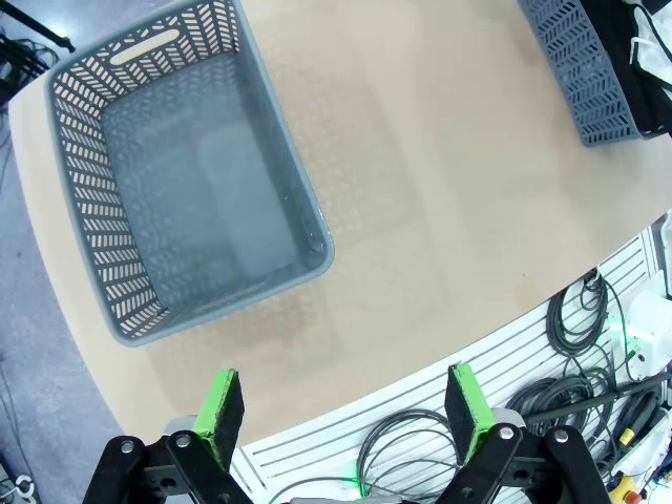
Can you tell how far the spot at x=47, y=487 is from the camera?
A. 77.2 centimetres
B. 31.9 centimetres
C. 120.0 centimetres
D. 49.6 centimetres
C
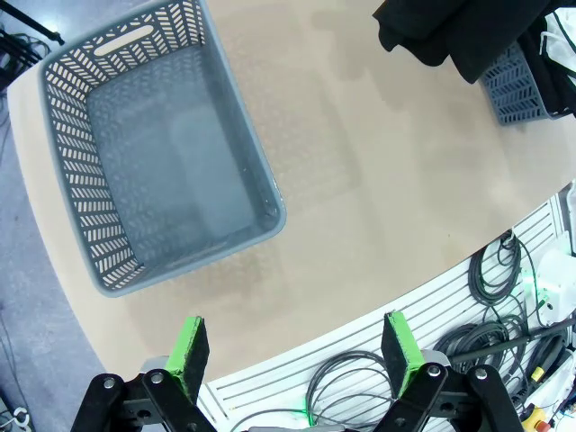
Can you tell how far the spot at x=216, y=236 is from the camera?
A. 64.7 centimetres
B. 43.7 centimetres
B
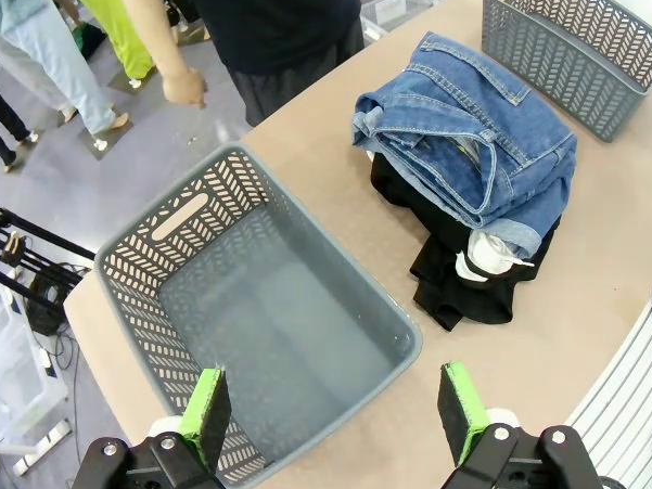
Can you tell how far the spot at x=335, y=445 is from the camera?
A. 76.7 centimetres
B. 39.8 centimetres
B
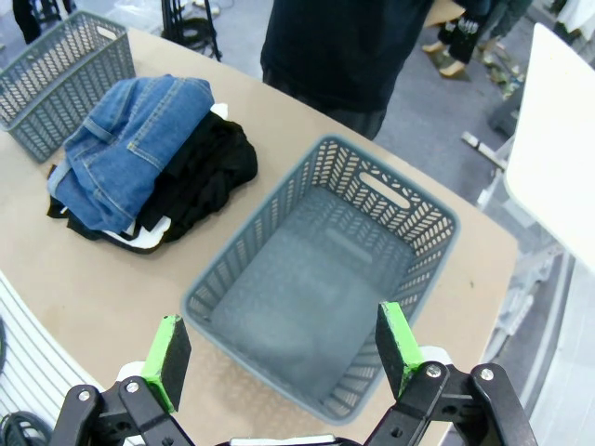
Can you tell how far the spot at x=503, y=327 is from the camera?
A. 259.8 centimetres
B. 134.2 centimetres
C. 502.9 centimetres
B
